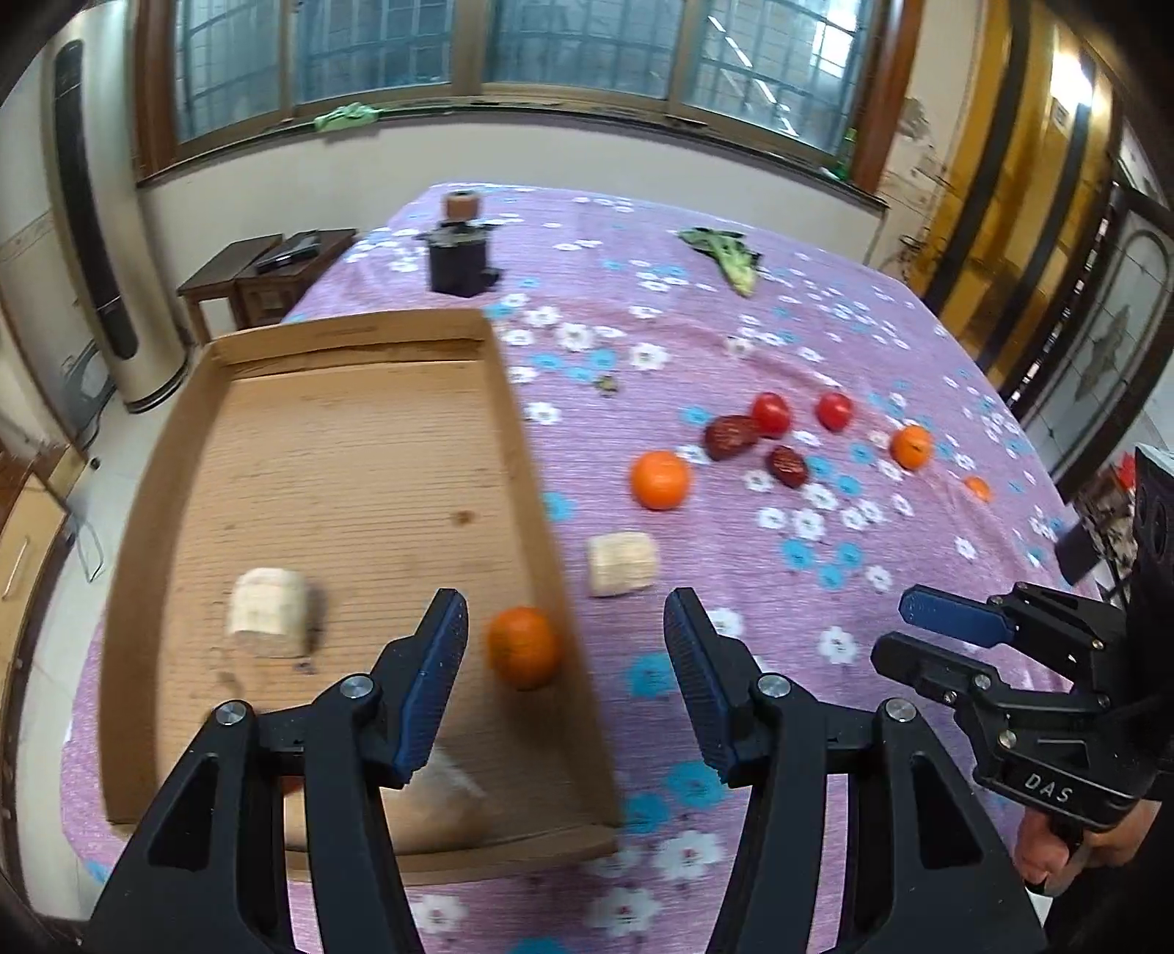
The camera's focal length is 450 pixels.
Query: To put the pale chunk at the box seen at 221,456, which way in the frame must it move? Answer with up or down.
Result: up
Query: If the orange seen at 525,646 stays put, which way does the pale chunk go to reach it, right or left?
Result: right
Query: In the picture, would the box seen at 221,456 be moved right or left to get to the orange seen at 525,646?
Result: right
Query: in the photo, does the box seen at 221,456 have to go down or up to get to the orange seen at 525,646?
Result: down
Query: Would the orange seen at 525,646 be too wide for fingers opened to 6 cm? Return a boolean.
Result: false
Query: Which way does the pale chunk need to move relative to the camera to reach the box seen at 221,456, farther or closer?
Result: farther
